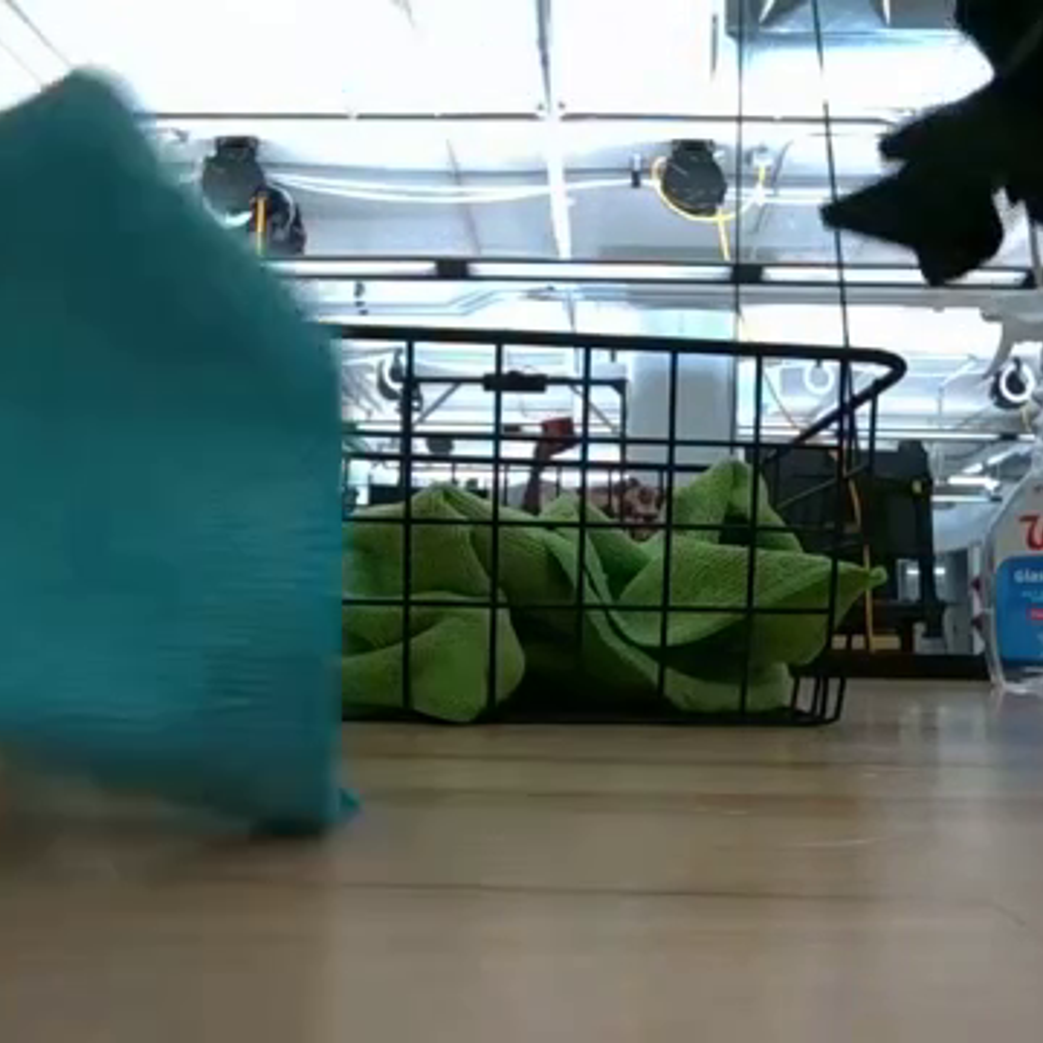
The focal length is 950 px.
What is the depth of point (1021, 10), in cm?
39.2
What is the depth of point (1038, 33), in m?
0.341
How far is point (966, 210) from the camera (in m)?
0.430
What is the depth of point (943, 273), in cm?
46.2
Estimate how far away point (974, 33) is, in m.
0.418
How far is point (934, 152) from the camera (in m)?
0.349
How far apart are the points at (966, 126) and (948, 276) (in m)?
0.120
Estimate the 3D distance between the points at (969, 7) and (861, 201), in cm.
9.6
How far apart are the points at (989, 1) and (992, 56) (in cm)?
2.4
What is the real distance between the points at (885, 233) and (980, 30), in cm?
9.8
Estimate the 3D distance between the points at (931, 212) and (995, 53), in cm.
7.3
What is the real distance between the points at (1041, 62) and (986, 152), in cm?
3.7
